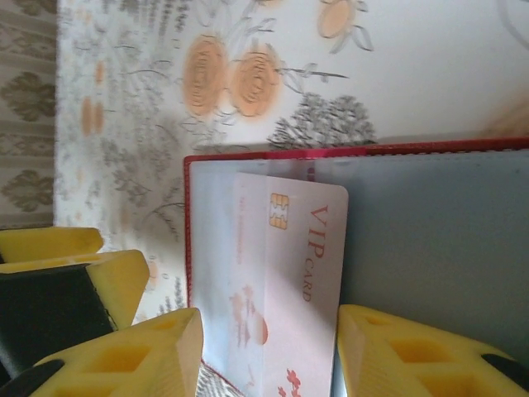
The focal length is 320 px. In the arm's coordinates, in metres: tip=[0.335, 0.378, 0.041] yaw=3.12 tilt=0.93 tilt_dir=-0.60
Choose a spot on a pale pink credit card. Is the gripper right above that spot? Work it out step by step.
Pale pink credit card: pixel (302, 265)
Spot straight below the gripper: (314, 306)
Error right in the picture ≈ -0.005 m
Error up in the picture ≈ 0.014 m
Picture right, in the arm's axes = (cos(yaw), sin(yaw)) = (cos(3.12), sin(3.12)) = (-1.000, 0.022)
Picture up, in the arm's axes = (-sin(yaw), cos(yaw)) = (-0.022, -1.000)
Move = error right * picture right + error up * picture up = -0.005 * (-1.000, 0.022) + 0.014 * (-0.022, -1.000) = (0.005, -0.014) m
New position = tip + move = (0.335, 0.378) + (0.005, -0.014) = (0.340, 0.364) m
Distance to move = sqrt(0.005^2 + (-0.014)^2) = 0.015 m
Lined up (within 0.02 m)? 0.015 < 0.02, so yes
